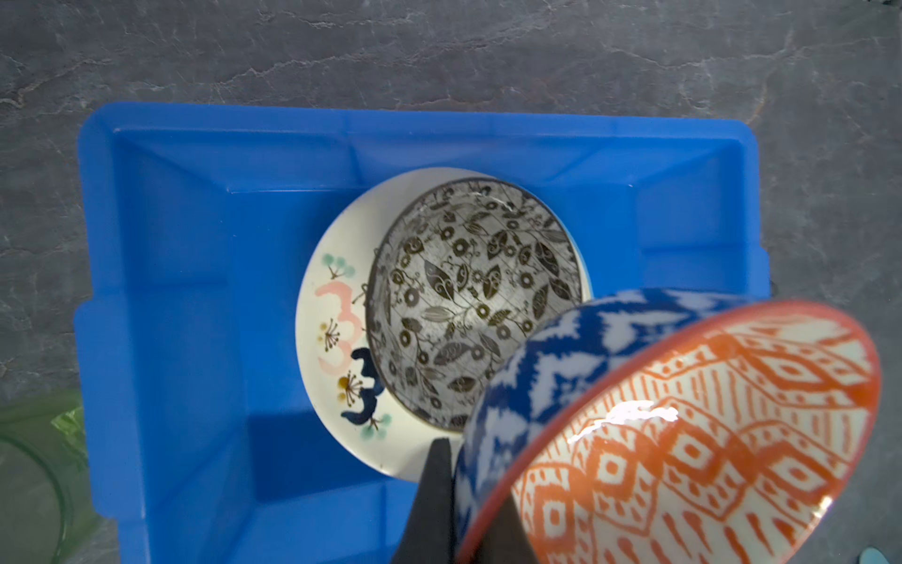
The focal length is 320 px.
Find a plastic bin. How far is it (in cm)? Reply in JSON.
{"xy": [223, 478], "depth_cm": 19.7}
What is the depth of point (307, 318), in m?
0.199
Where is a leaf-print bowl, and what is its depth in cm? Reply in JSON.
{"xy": [474, 275], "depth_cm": 20.4}
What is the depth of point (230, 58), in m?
0.229
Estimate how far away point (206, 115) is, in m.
0.142
